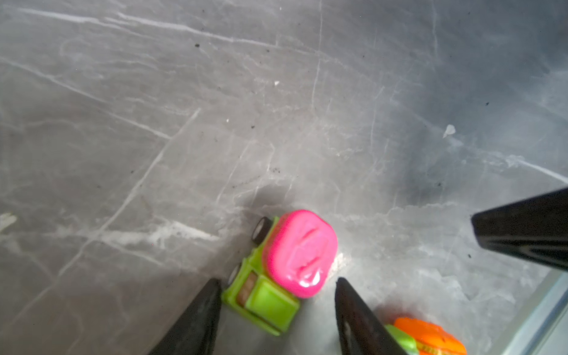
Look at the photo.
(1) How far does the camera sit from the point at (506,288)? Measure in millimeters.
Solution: 146
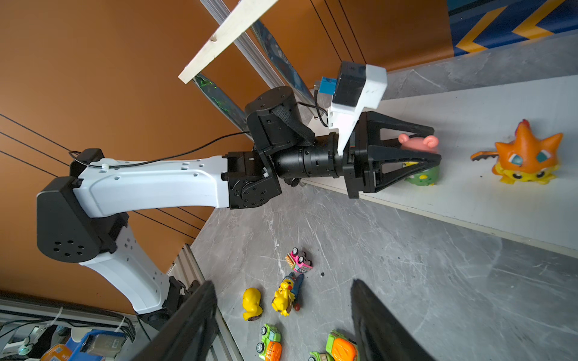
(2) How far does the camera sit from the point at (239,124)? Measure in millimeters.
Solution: 403
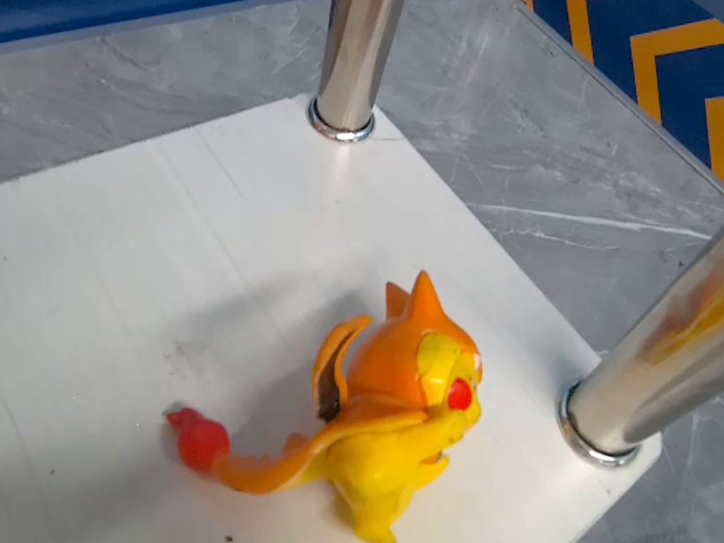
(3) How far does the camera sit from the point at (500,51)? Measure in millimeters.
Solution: 453
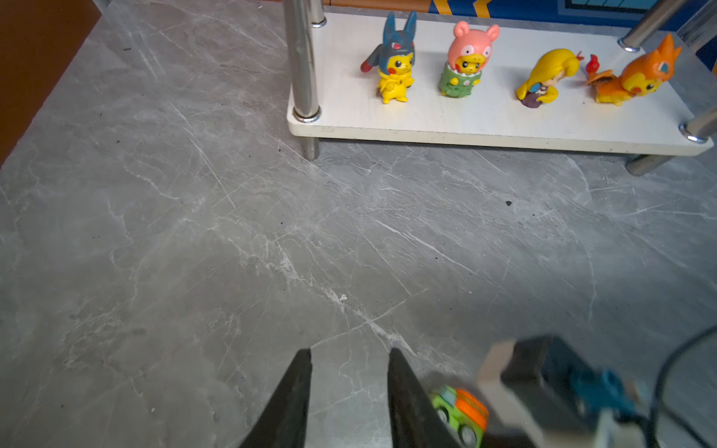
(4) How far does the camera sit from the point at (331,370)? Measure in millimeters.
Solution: 232
